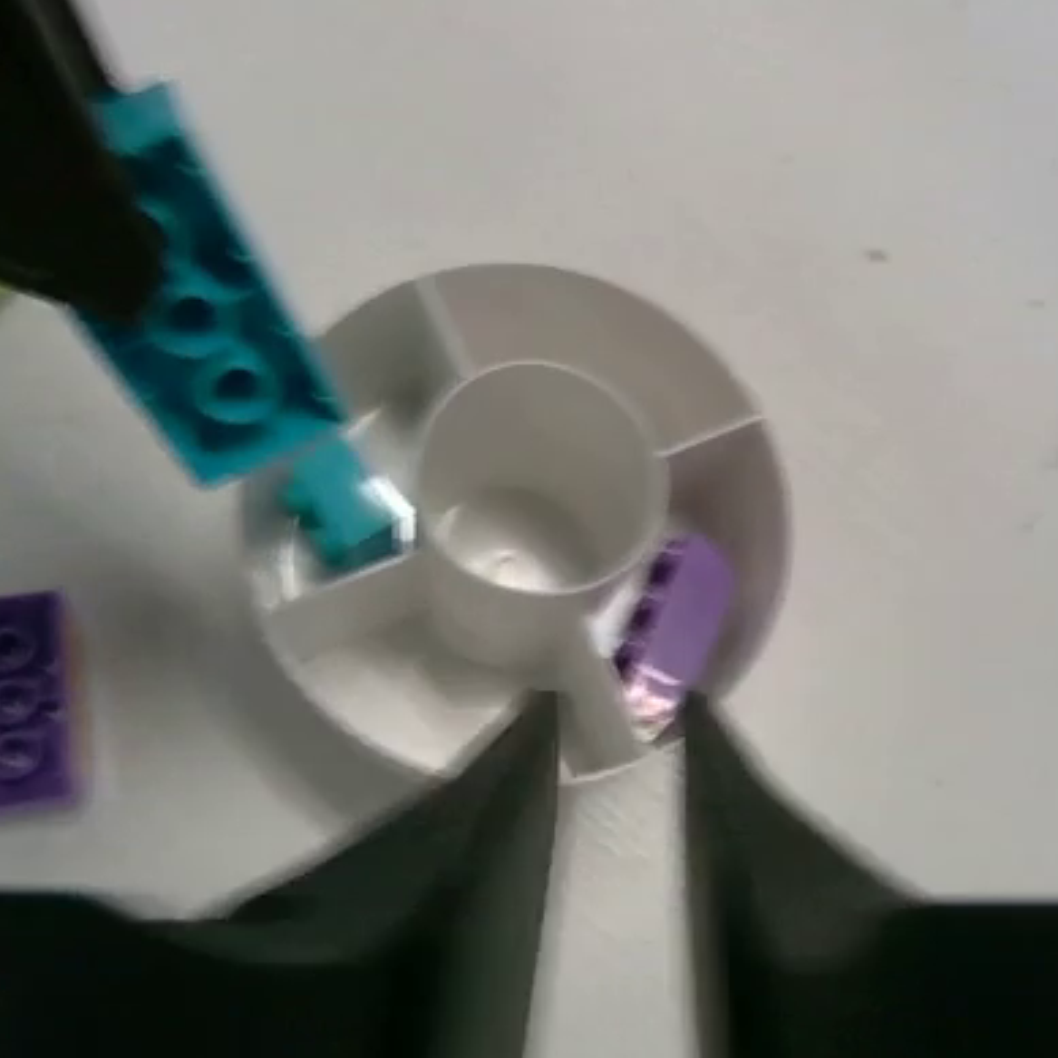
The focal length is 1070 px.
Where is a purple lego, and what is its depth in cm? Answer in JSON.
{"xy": [14, 662], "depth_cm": 31.6}
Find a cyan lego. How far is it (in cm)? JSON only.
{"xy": [352, 512], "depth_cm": 30.9}
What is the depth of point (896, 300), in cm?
44.4
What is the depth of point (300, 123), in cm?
40.2
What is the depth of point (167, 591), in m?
0.349
